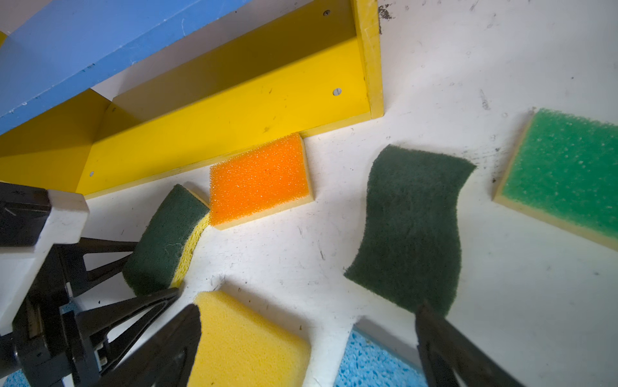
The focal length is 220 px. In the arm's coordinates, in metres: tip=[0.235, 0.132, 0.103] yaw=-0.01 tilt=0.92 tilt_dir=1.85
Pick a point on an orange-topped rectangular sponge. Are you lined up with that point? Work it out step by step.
Orange-topped rectangular sponge: pixel (260, 183)
Spot straight below the gripper: (349, 304)
Gap right in the image ≈ -0.081 m
Gap up in the image ≈ 0.105 m
Image right, in the arm's axes = (cos(yaw), sin(yaw)) = (cos(-0.01), sin(-0.01)) = (1.000, -0.010)
Image up, in the arm's axes = (-sin(yaw), cos(yaw)) = (0.010, 1.000)
Move = gap right × image right + gap up × image up = -0.081 × (1.000, -0.010) + 0.105 × (0.010, 1.000) = (-0.080, 0.106) m
New position = tip + move = (0.235, 0.132) + (-0.080, 0.106) = (0.155, 0.238) m
Length of the move = √((-0.080)² + 0.106²) = 0.133 m
Lined up (within 0.02 m)? 0.133 ≥ 0.02, so no
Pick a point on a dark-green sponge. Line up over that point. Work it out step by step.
Dark-green sponge: pixel (406, 265)
Spot straight below the gripper: (349, 304)
Gap right in the image ≈ 0.046 m
Gap up in the image ≈ 0.025 m
Image right, in the arm's axes = (cos(yaw), sin(yaw)) = (cos(-0.01), sin(-0.01)) = (1.000, -0.010)
Image up, in the arm's axes = (-sin(yaw), cos(yaw)) = (0.010, 1.000)
Move = gap right × image right + gap up × image up = 0.046 × (1.000, -0.010) + 0.025 × (0.010, 1.000) = (0.046, 0.025) m
New position = tip + move = (0.235, 0.132) + (0.046, 0.025) = (0.281, 0.157) m
Length of the move = √(0.046² + 0.025²) = 0.052 m
Lined up before moving (within 0.02 m)? 0.052 ≥ 0.02, so no
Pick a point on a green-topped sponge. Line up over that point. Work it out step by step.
Green-topped sponge: pixel (558, 184)
Spot straight below the gripper: (349, 304)
Gap right in the image ≈ 0.144 m
Gap up in the image ≈ 0.069 m
Image right, in the arm's axes = (cos(yaw), sin(yaw)) = (cos(-0.01), sin(-0.01)) = (1.000, -0.010)
Image up, in the arm's axes = (-sin(yaw), cos(yaw)) = (0.010, 1.000)
Move = gap right × image right + gap up × image up = 0.144 × (1.000, -0.010) + 0.069 × (0.010, 1.000) = (0.145, 0.068) m
New position = tip + move = (0.235, 0.132) + (0.145, 0.068) = (0.380, 0.200) m
Length of the move = √(0.145² + 0.068²) = 0.160 m
Lined up before moving (within 0.02 m)? 0.160 ≥ 0.02, so no
